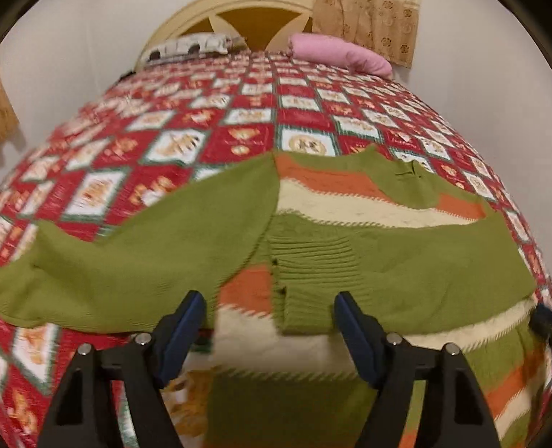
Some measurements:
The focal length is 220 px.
Q1. Estimate how far from the lens the striped sweater near (346, 244) is. Answer in cm.
A1. 17.2 cm

Q2. What distance is the spot at (211, 80) from the camera at, in cm?
A2. 53.6 cm

Q3. I need to know if the spot at (171, 144) is closer than 40 cm to the camera. (Y/N)
A3. Y

Q4. What's the camera depth reading for the spot at (396, 212), in cm?
A4. 20.7 cm

Q5. How far into the scene is the spot at (372, 216), counting from the camera, in cm?
A5. 19.8 cm

Q6. For this image, determine the depth of the spot at (298, 171). Answer in cm.
A6. 21.9 cm

